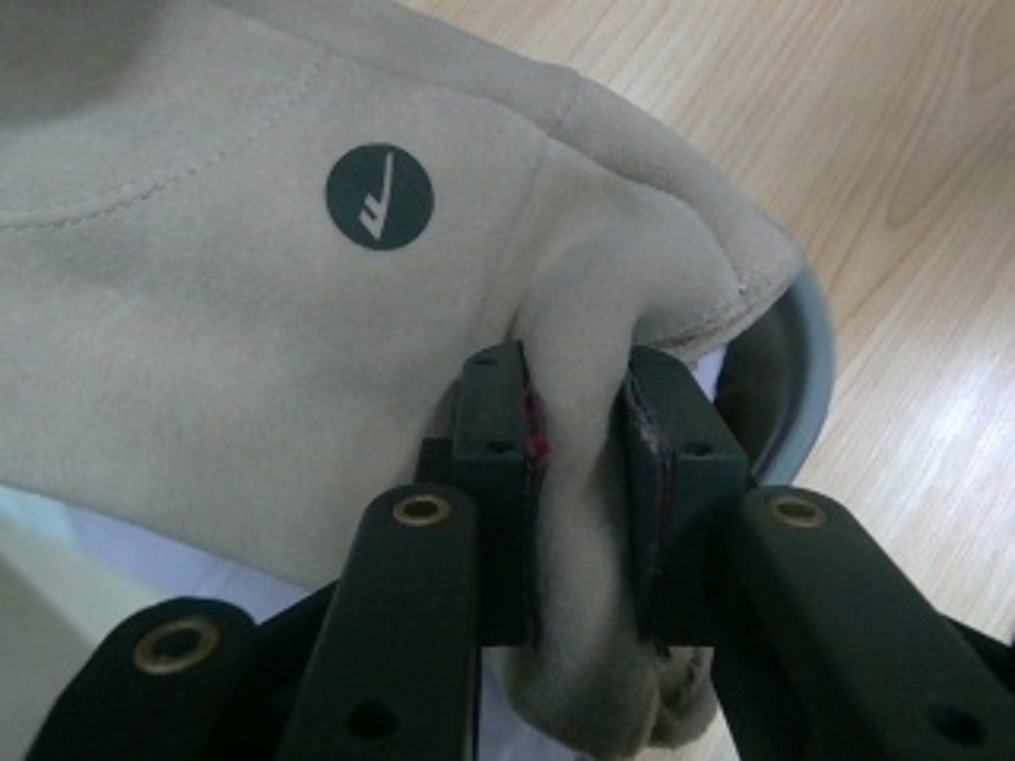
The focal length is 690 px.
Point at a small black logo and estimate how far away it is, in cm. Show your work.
Location: (379, 191)
Endpoints: (344, 233), (413, 163)
Span in the image = √((413 − 344)² + (233 − 163)²) = 98 px
Real span ≈ 2.0 cm
Depth = focal length × real span ÷ span in the image = 690 × 2.0 ÷ 98 = 14.1 cm
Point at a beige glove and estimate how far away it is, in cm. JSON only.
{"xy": [204, 214], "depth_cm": 13.3}
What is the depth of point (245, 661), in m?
0.057
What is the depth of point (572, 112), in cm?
13.2
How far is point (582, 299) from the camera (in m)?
0.107
